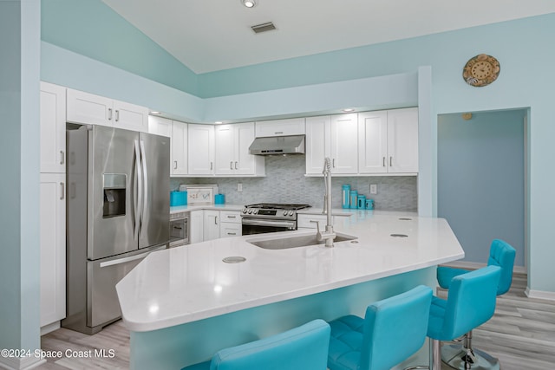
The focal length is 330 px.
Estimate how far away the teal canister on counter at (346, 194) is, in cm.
466.8
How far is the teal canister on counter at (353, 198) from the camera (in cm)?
461.7
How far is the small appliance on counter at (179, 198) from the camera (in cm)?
505.5
